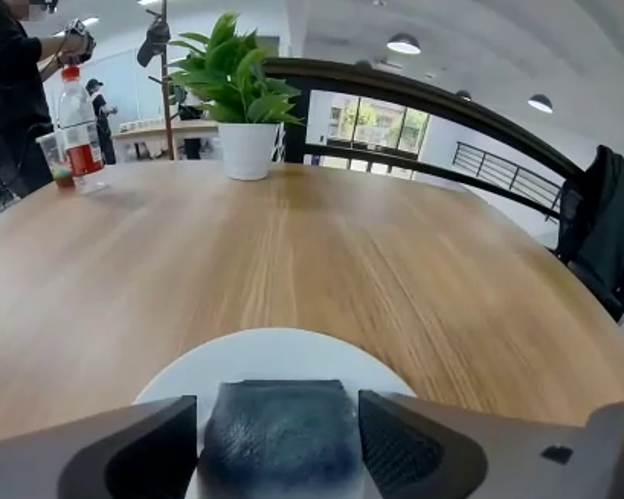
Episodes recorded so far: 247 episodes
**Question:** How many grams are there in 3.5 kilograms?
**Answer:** There are 3,500 grams in 3.5 kilograms.

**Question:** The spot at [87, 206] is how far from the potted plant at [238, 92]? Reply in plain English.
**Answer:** The potted plant at [238, 92] and the spot at [87, 206] sit about 31.0 cm from each other.

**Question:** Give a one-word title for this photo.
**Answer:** Tabletop

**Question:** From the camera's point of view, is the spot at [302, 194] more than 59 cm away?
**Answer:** No

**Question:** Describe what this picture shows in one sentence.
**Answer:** A gripper holds a dark, block-like object over a white plate on a wooden table, with a potted plant, a bottle and people in a bright room beyond.

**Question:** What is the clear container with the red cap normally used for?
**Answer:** It is normally used for holding a drink.

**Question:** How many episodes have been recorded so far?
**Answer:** So far, 247 episodes have been recorded.

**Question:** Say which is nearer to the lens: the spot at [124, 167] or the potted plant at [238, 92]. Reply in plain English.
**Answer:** Of the spot at [124, 167] and the potted plant at [238, 92], the camera is closer to the potted plant at [238, 92].

